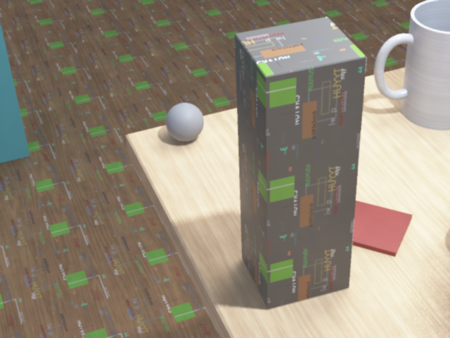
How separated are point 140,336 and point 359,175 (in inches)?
36.95

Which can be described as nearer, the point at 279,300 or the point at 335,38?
the point at 335,38

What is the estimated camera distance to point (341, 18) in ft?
8.859

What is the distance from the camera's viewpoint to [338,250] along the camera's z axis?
64.3cm

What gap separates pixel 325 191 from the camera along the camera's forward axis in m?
0.602

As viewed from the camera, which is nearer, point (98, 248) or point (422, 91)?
point (422, 91)

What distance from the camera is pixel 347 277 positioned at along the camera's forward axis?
2.179 ft

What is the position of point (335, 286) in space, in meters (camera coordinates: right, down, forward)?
(0.090, 0.096, 0.666)

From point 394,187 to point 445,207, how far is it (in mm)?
52

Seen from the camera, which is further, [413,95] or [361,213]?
[413,95]

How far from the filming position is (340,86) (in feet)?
1.806

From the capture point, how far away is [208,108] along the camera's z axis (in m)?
2.289

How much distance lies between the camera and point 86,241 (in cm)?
185.4

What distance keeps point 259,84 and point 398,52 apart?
6.714 ft

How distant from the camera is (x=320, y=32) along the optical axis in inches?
22.58

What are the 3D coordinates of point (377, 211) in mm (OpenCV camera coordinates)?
(140, 39, 742)

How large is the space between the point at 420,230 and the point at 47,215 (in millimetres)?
1350
